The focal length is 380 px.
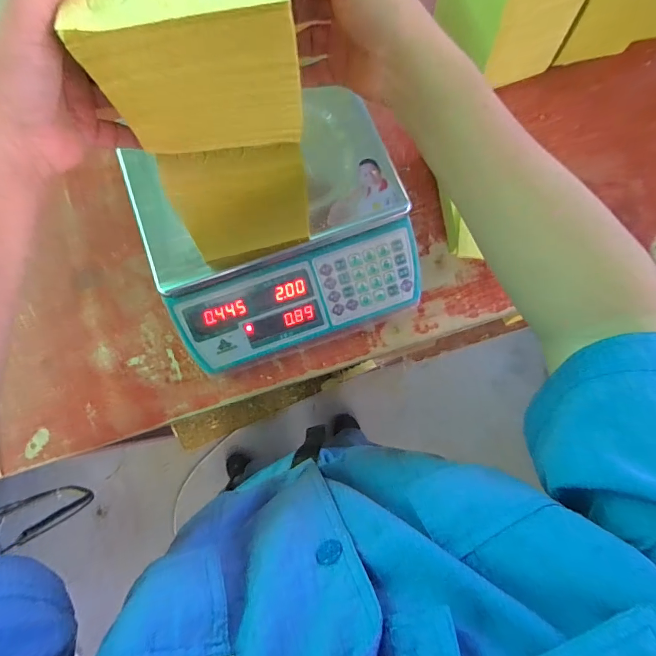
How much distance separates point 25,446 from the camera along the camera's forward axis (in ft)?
1.586

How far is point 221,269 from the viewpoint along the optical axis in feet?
1.428

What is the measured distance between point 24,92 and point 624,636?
36.7 cm

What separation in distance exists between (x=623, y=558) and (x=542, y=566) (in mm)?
34

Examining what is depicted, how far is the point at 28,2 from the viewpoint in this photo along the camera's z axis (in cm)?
18.9

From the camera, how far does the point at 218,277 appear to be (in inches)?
17.24

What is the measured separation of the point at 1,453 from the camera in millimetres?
475

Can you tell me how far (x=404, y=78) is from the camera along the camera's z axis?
261mm

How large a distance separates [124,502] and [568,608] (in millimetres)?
1431

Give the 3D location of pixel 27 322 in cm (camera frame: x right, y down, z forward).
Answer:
(-39.9, -0.8, 51.1)

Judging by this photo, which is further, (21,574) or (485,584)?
(21,574)

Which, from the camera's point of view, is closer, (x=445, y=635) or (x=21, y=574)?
(x=445, y=635)

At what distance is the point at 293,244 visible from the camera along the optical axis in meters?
0.433

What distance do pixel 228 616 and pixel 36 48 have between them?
316 mm

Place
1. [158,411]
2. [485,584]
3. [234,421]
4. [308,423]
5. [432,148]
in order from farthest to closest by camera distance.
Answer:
[308,423] > [234,421] > [158,411] > [432,148] > [485,584]

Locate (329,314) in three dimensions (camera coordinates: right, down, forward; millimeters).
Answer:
(2, -16, 470)

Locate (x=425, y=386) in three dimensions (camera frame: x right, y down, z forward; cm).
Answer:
(33.6, 20.0, 132.3)

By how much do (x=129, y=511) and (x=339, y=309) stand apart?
123.8cm

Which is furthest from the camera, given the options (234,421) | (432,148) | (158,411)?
(234,421)

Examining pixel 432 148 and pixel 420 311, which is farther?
pixel 420 311

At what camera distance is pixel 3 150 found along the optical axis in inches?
7.88

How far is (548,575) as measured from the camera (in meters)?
0.184

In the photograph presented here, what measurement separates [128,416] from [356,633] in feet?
1.331
